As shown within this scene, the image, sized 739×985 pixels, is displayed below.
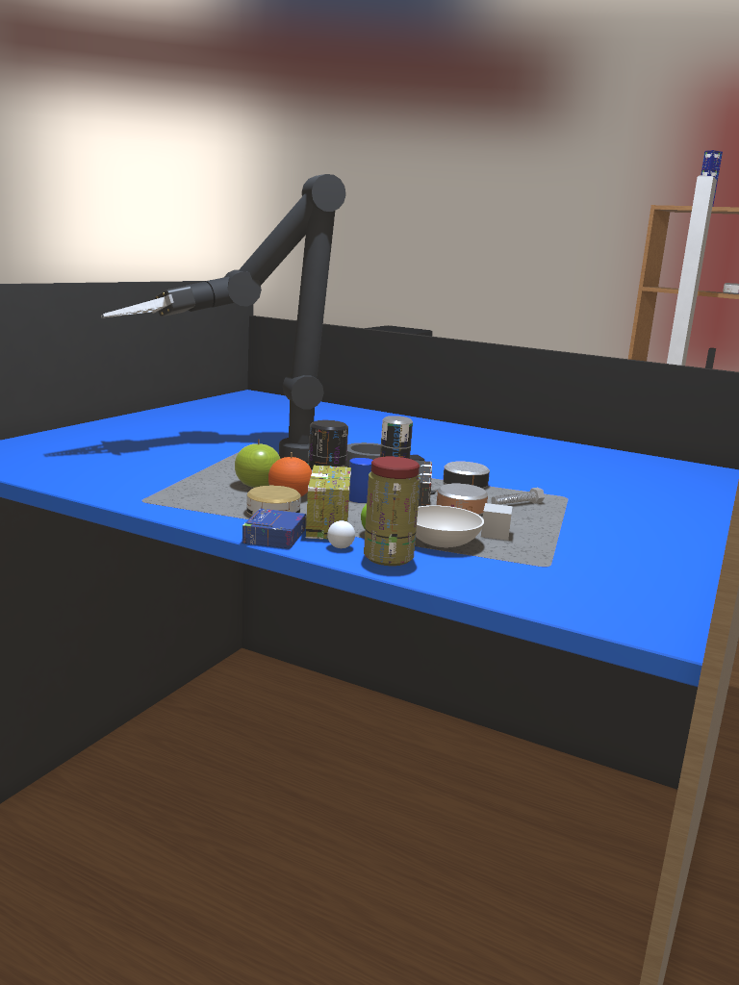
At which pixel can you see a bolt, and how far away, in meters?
[531,497], 1.478 meters

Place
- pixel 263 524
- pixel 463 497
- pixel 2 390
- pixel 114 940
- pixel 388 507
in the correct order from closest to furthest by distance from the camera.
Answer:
pixel 388 507 < pixel 263 524 < pixel 463 497 < pixel 114 940 < pixel 2 390

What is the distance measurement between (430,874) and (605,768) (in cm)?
62.7

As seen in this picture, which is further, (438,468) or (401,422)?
(438,468)

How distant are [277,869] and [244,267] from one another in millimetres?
1207

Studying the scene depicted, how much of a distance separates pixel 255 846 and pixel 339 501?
944 millimetres

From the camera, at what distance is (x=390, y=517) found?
1132 mm

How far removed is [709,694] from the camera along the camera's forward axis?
0.928m

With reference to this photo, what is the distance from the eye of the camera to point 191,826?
182.7 cm

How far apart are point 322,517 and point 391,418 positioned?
29.7cm

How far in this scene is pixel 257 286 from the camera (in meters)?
1.607

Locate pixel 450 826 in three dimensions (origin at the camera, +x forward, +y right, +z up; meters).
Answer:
(1.881, 0.182, -0.749)

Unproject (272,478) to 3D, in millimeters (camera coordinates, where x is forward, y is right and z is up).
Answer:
(1395, -161, 23)

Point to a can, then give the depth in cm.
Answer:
(273, 499), 129.8 cm

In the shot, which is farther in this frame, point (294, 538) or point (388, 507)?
point (294, 538)

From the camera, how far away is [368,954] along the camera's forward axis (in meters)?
1.529

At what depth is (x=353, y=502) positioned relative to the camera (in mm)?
1427

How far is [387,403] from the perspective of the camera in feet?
7.212

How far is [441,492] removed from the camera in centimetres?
140.3
